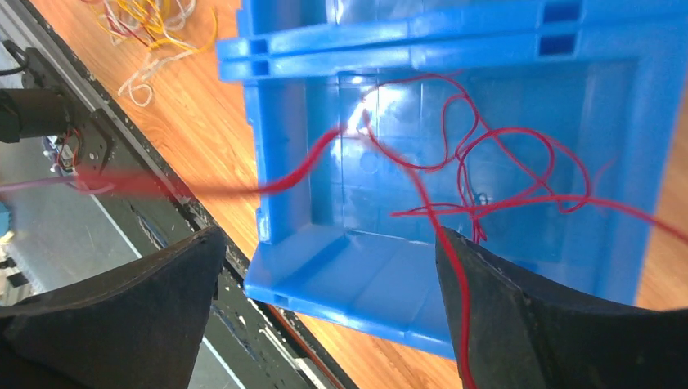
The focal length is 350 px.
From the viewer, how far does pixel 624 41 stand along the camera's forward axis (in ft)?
0.38

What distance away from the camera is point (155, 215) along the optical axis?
450 millimetres

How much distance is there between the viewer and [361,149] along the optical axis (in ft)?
0.95

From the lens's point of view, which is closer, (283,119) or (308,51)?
(308,51)

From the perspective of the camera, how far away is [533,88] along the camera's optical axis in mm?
223

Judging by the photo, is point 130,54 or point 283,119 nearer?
point 283,119

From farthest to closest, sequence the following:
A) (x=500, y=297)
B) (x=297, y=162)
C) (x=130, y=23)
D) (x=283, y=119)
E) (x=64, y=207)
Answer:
(x=64, y=207), (x=130, y=23), (x=297, y=162), (x=283, y=119), (x=500, y=297)

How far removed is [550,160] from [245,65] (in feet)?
0.65

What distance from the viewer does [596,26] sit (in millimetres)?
118

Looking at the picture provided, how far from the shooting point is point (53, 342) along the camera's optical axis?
0.06 meters

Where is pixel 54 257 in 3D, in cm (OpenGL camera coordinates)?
(-53.0, -11.4, -62.8)

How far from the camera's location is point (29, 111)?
16.58 inches

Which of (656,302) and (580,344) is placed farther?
(656,302)

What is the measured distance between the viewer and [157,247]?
18.09 inches

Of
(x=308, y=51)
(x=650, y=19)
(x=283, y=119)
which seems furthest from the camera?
(x=283, y=119)

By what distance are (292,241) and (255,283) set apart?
0.222 feet

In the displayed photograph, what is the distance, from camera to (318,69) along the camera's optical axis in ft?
0.56

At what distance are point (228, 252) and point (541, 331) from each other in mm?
408

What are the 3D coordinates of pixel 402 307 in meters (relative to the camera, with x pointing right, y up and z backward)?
(0.033, -0.065, -0.202)

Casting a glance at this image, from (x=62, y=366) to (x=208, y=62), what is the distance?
0.34 metres

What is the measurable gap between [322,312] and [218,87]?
0.25 metres

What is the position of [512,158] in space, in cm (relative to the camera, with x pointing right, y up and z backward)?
(11.5, 2.4, -24.1)

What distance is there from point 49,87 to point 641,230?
0.63m
